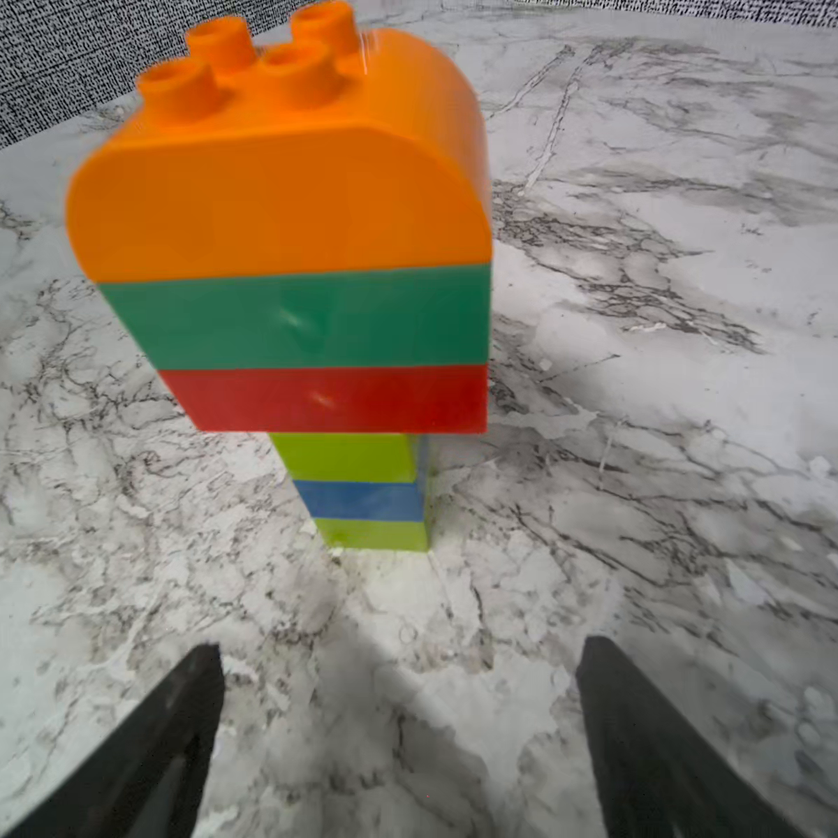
Input: Is the rounded orange brick at <281, 189> within a radius of 4 cm around the gripper fingertips?
Output: No.
